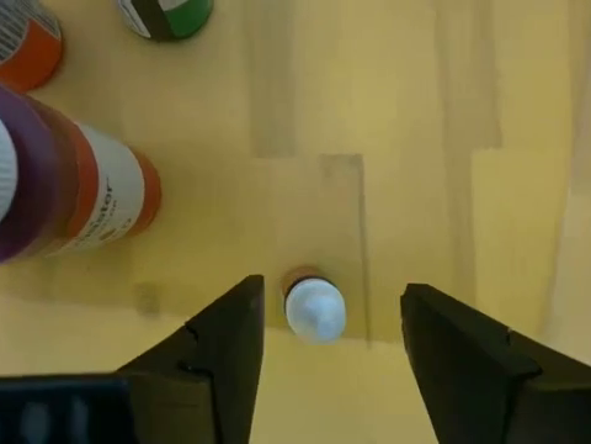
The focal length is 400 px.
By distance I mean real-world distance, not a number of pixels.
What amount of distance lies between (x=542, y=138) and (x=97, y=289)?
184mm

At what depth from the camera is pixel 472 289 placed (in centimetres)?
15.9

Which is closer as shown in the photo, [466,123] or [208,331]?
[208,331]

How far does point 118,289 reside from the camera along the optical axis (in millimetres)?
149

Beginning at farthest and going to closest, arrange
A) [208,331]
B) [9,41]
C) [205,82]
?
[205,82] → [9,41] → [208,331]

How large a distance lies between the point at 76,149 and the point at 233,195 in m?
0.074

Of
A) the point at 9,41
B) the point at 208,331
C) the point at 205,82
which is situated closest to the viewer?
the point at 208,331

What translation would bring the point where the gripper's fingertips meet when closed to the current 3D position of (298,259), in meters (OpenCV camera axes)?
(-0.011, -0.006, 0.045)

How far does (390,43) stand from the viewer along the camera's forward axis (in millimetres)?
155

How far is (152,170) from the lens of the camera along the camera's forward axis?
13.6 centimetres

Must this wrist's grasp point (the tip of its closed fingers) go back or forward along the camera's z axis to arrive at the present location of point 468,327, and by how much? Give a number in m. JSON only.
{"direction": "back", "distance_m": 0.034}

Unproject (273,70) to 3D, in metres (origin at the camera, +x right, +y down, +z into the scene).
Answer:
(-0.008, -0.057, 0.152)

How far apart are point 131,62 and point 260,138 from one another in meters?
0.055

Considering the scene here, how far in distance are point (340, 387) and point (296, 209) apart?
72mm

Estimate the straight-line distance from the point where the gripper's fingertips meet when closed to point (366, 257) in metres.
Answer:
0.050

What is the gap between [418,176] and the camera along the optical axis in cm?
15.7

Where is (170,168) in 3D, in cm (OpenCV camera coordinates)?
(-4.7, -2.0, 15.0)

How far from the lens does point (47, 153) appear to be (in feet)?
0.228

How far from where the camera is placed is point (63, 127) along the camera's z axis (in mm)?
79

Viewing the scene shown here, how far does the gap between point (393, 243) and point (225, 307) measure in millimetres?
91

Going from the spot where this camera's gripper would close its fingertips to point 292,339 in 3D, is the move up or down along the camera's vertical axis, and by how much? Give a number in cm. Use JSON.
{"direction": "down", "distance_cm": 2.5}

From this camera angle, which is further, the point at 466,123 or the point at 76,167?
the point at 466,123

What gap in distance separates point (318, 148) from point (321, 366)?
0.278 ft

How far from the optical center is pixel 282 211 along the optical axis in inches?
6.02

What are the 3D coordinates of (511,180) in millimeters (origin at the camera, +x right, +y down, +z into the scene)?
(88, -17, 160)

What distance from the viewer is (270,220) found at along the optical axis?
0.501 feet

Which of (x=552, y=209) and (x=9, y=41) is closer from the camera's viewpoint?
(x=9, y=41)
